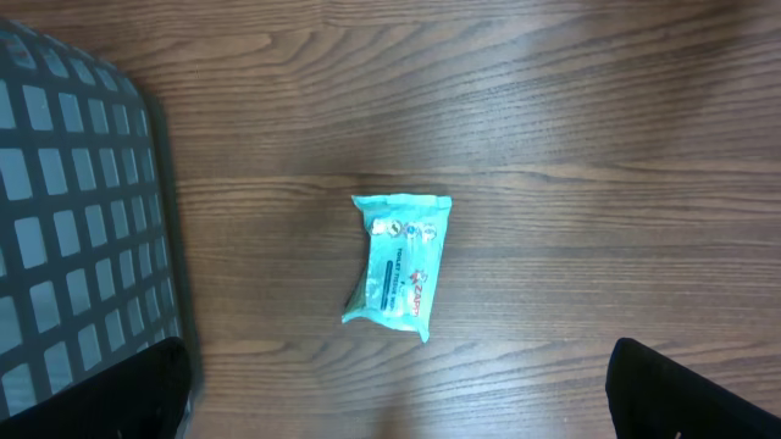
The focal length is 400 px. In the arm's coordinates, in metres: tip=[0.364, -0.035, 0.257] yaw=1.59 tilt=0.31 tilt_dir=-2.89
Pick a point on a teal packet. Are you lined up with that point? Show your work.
Teal packet: at (405, 218)
Going straight down, the gripper lands at: (413, 214)
Offset right in the picture ≈ -0.006 m
Offset up in the picture ≈ -0.004 m
Picture right, in the arm's axes = (cos(yaw), sin(yaw)) = (cos(1.59), sin(1.59)) = (-0.019, 1.000)
Picture up, in the arm's axes = (-sin(yaw), cos(yaw)) = (-1.000, -0.019)
Move = offset right * picture right + offset up * picture up = -0.006 * (-0.019, 1.000) + (-0.004) * (-1.000, -0.019) = (0.004, -0.006) m
Target = tip + move = (0.364, -0.035) + (0.004, -0.006) = (0.368, -0.041) m
Length of the move = sqrt(0.004^2 + (-0.006)^2) = 0.007 m
Lined up (within 0.02 m)? 0.007 < 0.02, so yes
